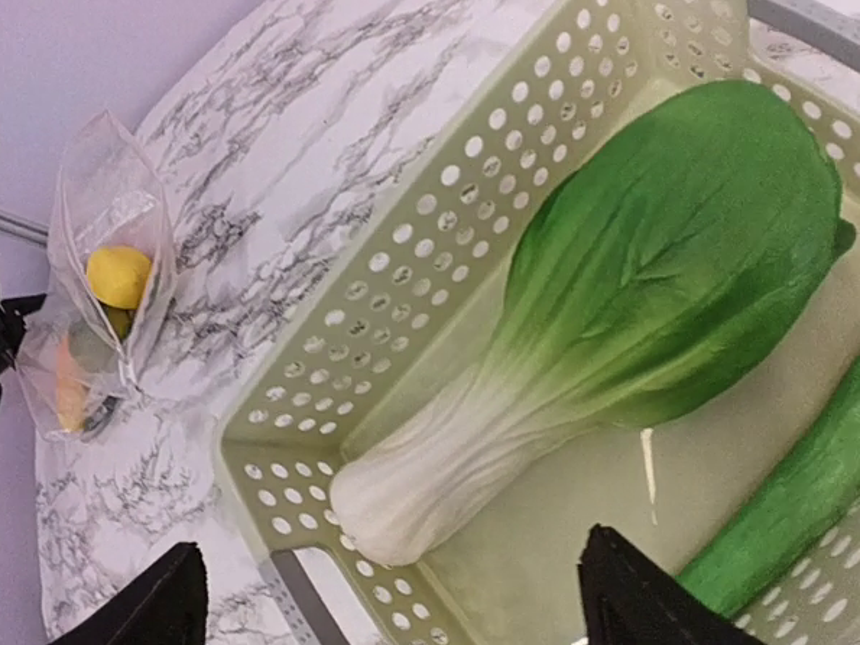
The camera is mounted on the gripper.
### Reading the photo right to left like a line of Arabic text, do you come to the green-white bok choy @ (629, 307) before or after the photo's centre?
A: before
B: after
A

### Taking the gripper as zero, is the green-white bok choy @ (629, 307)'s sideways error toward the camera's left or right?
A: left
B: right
B

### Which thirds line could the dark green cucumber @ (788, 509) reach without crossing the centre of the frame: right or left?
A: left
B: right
B

